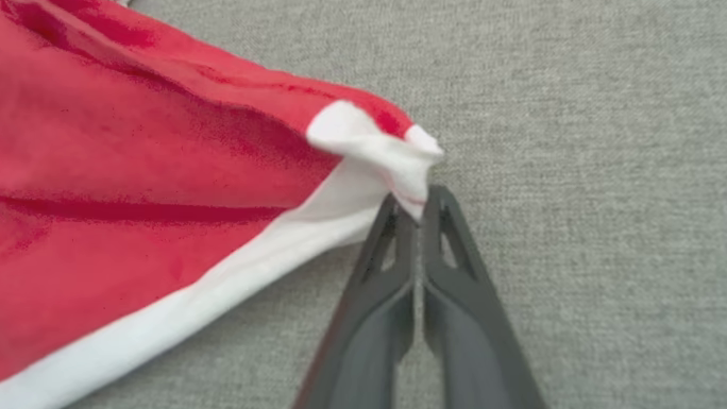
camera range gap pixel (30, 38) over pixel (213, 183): 2.8 cm
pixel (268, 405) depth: 11.8 cm
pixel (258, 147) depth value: 13.7 cm
